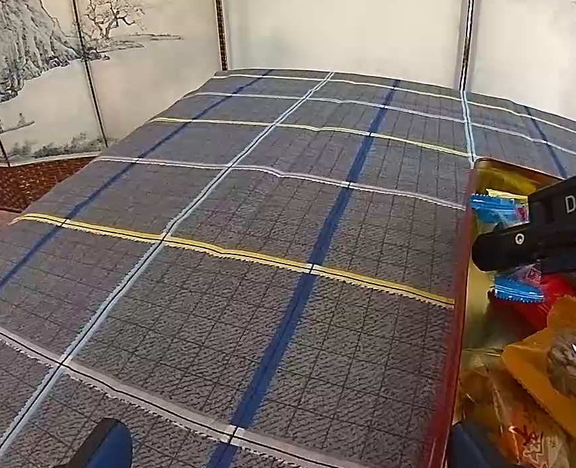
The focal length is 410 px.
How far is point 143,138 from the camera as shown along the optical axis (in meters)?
0.432

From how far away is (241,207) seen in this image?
294 millimetres

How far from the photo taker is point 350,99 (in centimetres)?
51.1

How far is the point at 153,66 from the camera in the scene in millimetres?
942

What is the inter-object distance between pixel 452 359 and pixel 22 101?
1473 millimetres

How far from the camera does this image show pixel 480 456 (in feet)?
0.264

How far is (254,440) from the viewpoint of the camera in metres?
0.151

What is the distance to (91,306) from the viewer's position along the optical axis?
0.219 m

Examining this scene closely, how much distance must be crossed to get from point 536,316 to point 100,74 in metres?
1.179

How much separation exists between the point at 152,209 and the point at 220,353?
0.495 feet

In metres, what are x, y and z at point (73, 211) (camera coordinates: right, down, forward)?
(-0.178, -0.025, 0.311)

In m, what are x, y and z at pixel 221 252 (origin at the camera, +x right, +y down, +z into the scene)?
(-0.042, 0.011, 0.255)

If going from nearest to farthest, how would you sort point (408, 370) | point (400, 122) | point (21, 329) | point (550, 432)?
point (550, 432) → point (408, 370) → point (21, 329) → point (400, 122)

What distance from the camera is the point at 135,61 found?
955 mm

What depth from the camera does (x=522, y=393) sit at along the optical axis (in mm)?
138

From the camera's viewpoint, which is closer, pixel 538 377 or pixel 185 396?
pixel 538 377

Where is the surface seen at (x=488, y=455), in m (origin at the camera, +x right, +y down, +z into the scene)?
(0.049, 0.051, 0.079)

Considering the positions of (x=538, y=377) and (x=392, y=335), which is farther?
(x=392, y=335)

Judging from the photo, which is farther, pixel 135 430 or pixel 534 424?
pixel 135 430

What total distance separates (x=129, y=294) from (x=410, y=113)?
0.388m

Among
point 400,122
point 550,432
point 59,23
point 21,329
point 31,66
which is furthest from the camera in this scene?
point 31,66

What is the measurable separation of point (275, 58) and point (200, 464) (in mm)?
818

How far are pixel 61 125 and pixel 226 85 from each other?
868mm
